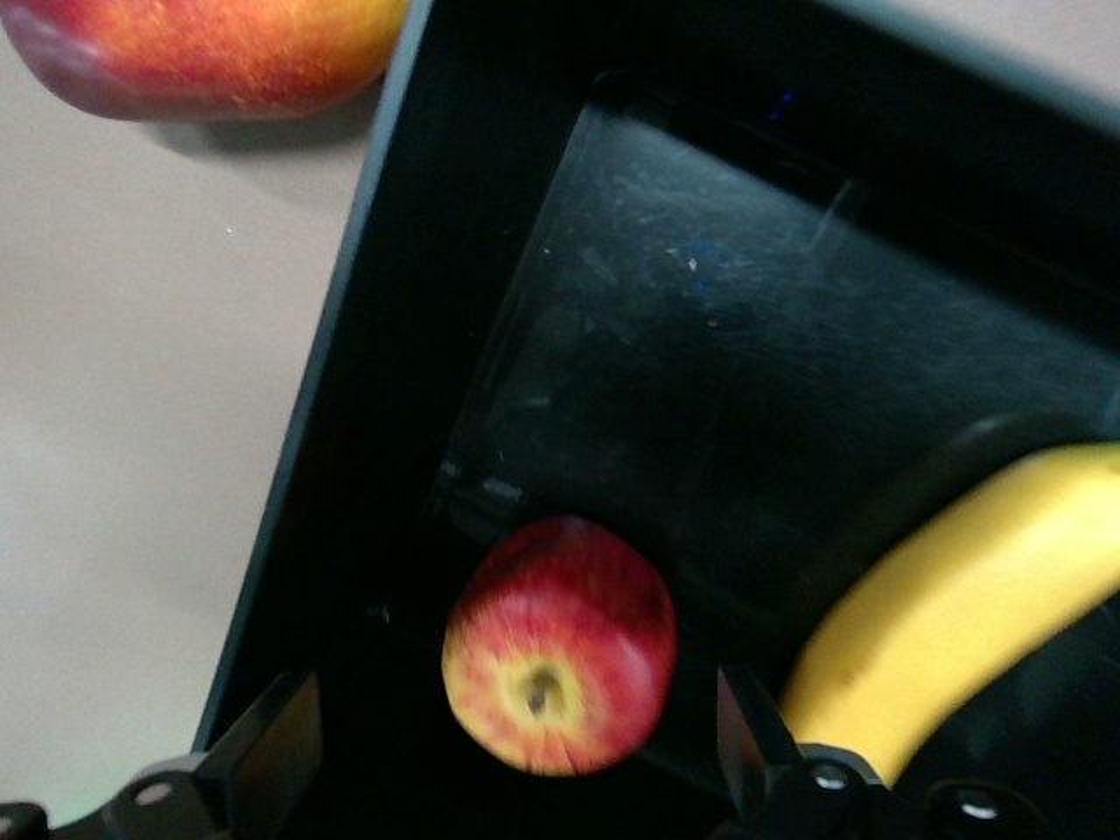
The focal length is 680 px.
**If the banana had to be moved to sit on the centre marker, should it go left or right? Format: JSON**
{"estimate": "left"}

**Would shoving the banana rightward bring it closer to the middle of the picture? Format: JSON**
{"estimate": "no"}

